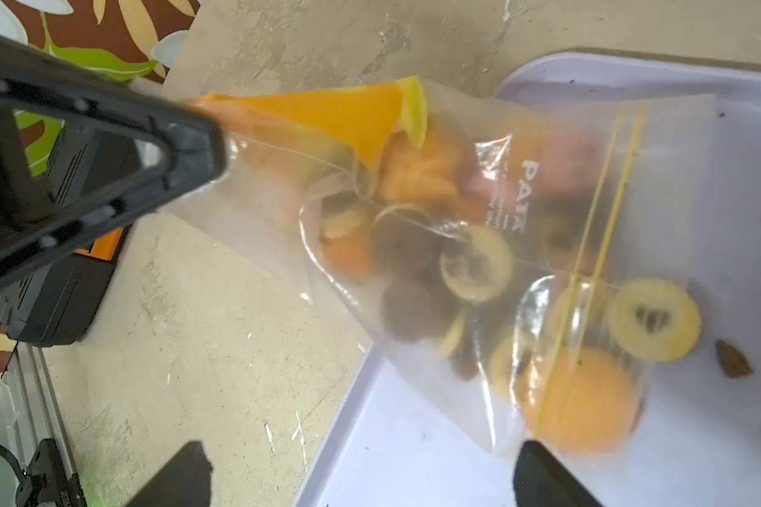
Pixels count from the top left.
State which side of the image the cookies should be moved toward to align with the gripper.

Left

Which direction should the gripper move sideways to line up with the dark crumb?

Right

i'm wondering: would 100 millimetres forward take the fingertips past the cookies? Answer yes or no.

Yes

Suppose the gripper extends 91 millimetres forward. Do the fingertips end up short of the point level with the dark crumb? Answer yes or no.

No

